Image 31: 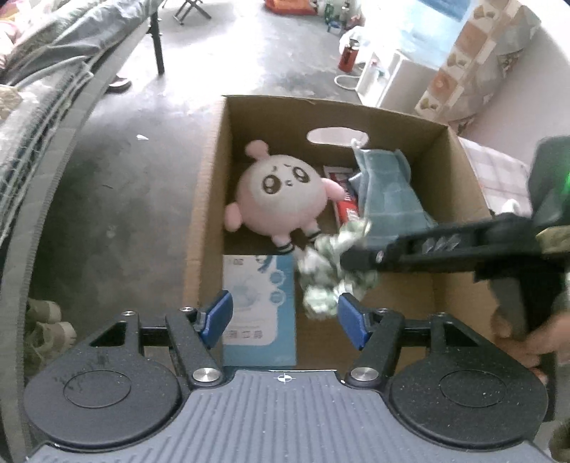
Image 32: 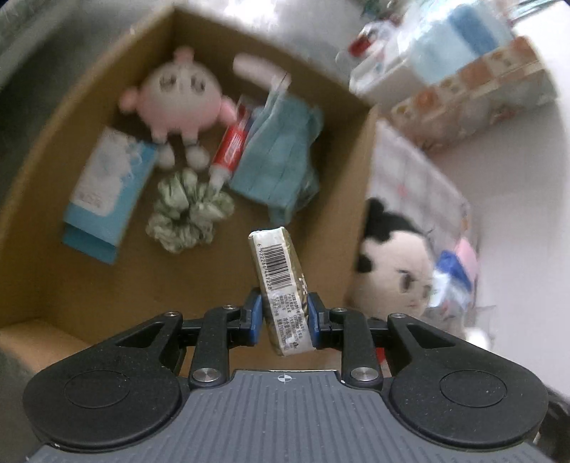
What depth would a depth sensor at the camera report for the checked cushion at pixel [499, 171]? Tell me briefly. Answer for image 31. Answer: 41.0cm from the camera.
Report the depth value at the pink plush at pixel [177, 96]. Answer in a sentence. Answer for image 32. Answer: The camera is 22.5cm from the pink plush at pixel [177, 96].
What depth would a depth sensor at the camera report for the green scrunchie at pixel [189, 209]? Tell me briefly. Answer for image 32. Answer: Roughly 26.0cm.
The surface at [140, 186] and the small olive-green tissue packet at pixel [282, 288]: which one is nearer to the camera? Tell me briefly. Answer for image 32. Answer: Going with the small olive-green tissue packet at pixel [282, 288].
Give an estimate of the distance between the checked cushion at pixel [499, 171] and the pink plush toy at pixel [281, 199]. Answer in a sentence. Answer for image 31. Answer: I'd say 48.1cm.
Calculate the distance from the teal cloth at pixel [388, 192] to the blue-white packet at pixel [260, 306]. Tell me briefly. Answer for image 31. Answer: 19.7cm
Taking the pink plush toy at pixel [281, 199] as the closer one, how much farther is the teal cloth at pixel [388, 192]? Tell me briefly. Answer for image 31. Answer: 5.5cm more distance.
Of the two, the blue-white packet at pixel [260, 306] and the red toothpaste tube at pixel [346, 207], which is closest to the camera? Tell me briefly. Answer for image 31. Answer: the blue-white packet
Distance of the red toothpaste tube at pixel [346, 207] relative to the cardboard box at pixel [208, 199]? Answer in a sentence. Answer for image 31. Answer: It comes to 17.0cm.
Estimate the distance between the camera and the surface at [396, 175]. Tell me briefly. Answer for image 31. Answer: Maybe 30.8cm.
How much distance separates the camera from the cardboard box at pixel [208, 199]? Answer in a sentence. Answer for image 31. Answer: Its depth is about 18.8cm.
